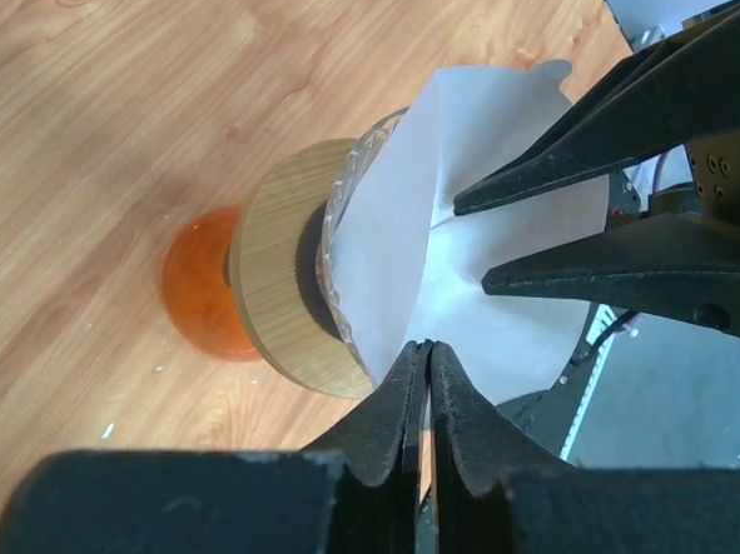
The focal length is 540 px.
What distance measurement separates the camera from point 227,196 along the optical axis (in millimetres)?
329

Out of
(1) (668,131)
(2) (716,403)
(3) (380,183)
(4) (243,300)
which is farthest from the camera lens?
(2) (716,403)

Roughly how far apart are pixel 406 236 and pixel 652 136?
65 millimetres

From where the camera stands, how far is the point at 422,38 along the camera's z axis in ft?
1.366

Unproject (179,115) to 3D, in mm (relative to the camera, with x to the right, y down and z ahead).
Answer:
(-105, -90, 317)

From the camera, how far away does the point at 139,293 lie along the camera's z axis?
301 millimetres

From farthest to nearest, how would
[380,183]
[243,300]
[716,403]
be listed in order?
1. [716,403]
2. [243,300]
3. [380,183]

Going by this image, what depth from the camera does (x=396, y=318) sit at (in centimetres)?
14.3

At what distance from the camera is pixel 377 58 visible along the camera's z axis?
39.3 cm

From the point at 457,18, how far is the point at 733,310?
15.17 inches

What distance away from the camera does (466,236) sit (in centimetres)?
18.5

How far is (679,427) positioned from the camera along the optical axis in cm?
60.0

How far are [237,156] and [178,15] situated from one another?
82 millimetres

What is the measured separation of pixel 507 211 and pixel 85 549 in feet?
0.562

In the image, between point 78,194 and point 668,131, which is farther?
point 78,194

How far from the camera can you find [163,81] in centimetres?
31.3

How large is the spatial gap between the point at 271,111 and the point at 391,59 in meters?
0.109

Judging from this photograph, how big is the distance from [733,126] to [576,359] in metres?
0.423

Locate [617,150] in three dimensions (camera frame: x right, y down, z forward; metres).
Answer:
(0.062, -0.031, 0.129)

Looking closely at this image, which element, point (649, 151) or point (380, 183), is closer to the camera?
point (649, 151)

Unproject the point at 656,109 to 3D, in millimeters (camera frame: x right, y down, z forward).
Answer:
(66, -38, 117)

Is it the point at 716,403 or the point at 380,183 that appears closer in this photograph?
the point at 380,183

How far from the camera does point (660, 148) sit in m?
0.121
